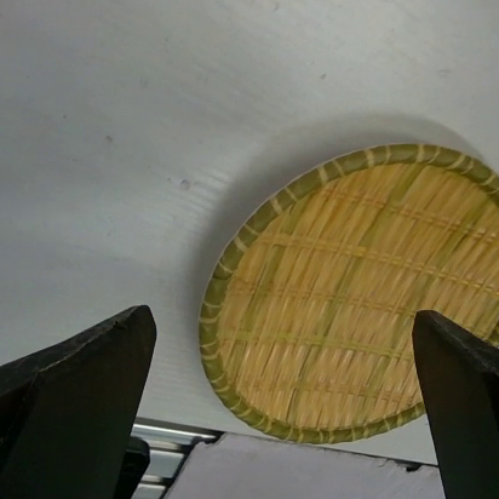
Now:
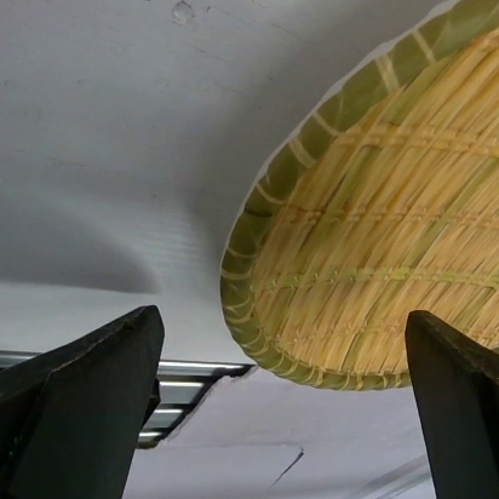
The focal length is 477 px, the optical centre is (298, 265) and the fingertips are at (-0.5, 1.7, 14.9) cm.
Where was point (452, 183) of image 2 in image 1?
[335, 273]
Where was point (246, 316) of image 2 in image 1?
[214, 354]
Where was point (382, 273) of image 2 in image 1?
[304, 338]
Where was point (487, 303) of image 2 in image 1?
[387, 368]
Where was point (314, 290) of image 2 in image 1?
[258, 346]
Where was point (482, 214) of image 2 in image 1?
[362, 297]
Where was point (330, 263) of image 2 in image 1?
[266, 326]
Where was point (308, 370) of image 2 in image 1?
[260, 416]
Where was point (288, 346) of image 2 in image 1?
[244, 392]
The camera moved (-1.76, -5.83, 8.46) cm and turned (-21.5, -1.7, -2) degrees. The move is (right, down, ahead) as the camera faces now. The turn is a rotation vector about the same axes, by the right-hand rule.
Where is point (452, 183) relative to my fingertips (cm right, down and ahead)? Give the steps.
In image 1: (335, 273)
Lens distortion: small
With the camera's turn undone = (335, 273) rotated by (21.5, 1.7, 2) degrees = (355, 88)
Disparity in x = 355 - 452 = -97 px
Pixels from centre = 355 - 298 = 57 px
Depth = (focal length * move right - pixels from centre * move ahead) / disparity = (477 * (-1.76) - 57 * 8.46) / (-97) = (-839.52 - 482.22) / (-97) = -1321.74 / (-97) = 13.6 cm
Right of the camera = (x - centre x) * depth / focal length = (452 - 298) * 13.6 / 477 = 4.4 cm
Down from the camera = (y - centre y) * depth / focal length = (183 - 265) * 13.6 / 477 = -2.3 cm
Offset = (right, down, depth) - fingertips = (4.4, -2.3, 13.6) - (-0.5, 1.7, 14.9) = (4.9, -4.0, -1.3) cm
Is that point where the fingertips would close? no
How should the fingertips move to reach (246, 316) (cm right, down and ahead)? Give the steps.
In image 1: (214, 354)
Lens distortion: small
With the camera's turn undone = (214, 354) rotated by (21.5, 1.7, 2) degrees = (229, 170)
Disparity in y = 170 - 316 = -146 px
Pixels from centre = 170 - 265 = -95 px
Depth = (focal length * move down - pixels from centre * move ahead) / disparity = (477 * (-5.83) - (-95) * 8.46) / (-146) = (-2780.91 - (-803.7)) / (-146) = -1977.21 / (-146) = 13.5 cm
Right of the camera = (x - centre x) * depth / focal length = (246 - 298) * 13.5 / 477 = -1.5 cm
Down from the camera = (y - centre y) * depth / focal length = (316 - 265) * 13.5 / 477 = 1.4 cm
Offset = (right, down, depth) - fingertips = (-1.5, 1.4, 13.5) - (-0.5, 1.7, 14.9) = (-1.0, -0.3, -1.4) cm
Is that point where the fingertips would close? maybe
